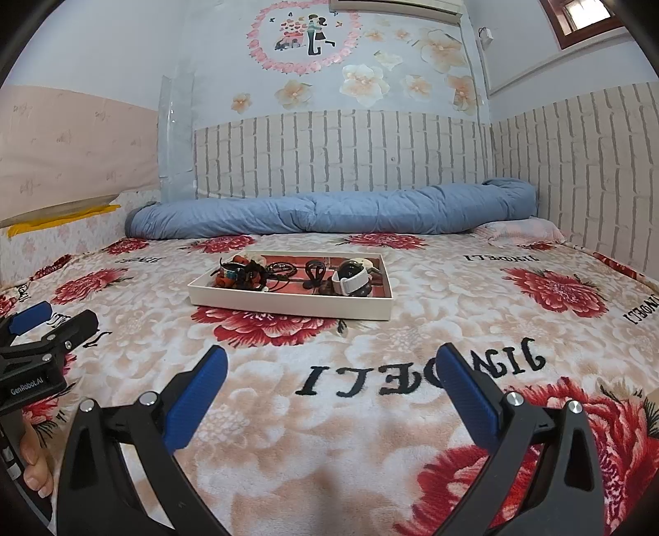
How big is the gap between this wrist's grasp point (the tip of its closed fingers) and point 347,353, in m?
0.16

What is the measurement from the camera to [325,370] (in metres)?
0.25

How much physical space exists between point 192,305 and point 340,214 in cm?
68.7

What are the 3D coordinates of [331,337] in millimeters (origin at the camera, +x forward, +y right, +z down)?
(315, 2, 84)

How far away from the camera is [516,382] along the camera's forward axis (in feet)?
0.61

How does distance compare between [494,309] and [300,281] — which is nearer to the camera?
[494,309]

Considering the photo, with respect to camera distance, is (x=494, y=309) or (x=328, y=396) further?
(x=494, y=309)

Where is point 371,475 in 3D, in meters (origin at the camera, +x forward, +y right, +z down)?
(0.127, 0.027, 0.136)

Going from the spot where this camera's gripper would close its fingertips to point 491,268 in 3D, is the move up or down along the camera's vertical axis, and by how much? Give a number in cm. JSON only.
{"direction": "up", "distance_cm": 4.2}

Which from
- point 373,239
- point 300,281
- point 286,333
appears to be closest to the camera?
point 286,333

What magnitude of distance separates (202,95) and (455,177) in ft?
5.38

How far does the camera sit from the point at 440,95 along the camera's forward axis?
44.30 inches

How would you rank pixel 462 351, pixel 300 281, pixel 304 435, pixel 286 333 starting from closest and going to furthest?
pixel 304 435
pixel 462 351
pixel 286 333
pixel 300 281

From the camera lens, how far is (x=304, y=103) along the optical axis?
3.932 feet

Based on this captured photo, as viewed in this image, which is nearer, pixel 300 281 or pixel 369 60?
pixel 300 281

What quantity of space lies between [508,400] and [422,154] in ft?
4.78

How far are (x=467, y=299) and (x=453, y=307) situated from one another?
0.05 m

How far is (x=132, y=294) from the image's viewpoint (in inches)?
16.29

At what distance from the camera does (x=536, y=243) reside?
750 mm

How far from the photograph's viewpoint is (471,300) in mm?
374

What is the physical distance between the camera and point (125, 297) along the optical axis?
0.40m

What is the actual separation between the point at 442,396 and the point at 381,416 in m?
0.06

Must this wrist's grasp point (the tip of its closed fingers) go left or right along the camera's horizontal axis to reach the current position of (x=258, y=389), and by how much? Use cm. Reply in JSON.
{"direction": "left", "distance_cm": 6.9}

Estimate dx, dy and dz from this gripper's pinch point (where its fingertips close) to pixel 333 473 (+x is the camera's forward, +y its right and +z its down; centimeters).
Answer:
(0.1, 0.1, 10.0)

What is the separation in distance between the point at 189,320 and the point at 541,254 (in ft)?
3.25

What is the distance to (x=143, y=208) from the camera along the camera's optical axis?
3.450ft

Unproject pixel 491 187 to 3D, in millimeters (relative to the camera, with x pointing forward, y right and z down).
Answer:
(893, 692, -358)
